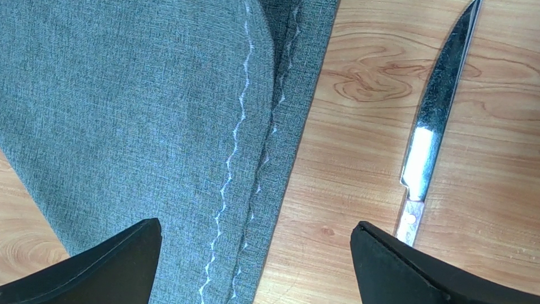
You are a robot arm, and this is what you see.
Straight-line range from the fingertips to the metal knife at (434, 120): 14.1 centimetres.
